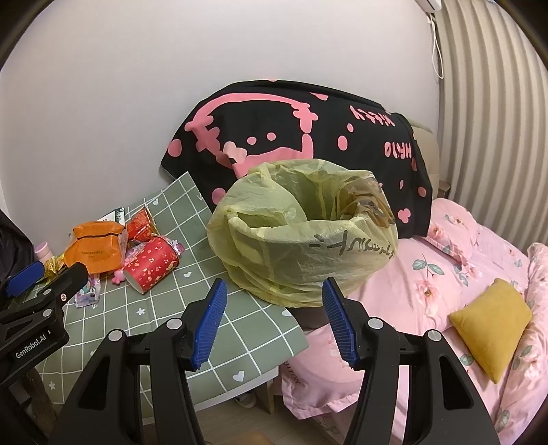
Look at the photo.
Measured from the camera, the pink floral bed at pixel [445, 274] is 20.1 inches away.
The estimated depth of the trash bag at pixel [301, 236] from the camera is 8.9 inches.
The camera is separated from the cup at pixel [151, 264] by 11.1 inches.
The distance from the camera to point [208, 251] is 15.4 inches.
The range from the camera to point [399, 148] is 27.4 inches.
In camera coordinates, point [347, 83] has a depth of 24.4 inches.
In this image, the depth of point [314, 98] is roughly 20.3 inches.
Measured from the camera, point [324, 396] is 12.6 inches away.
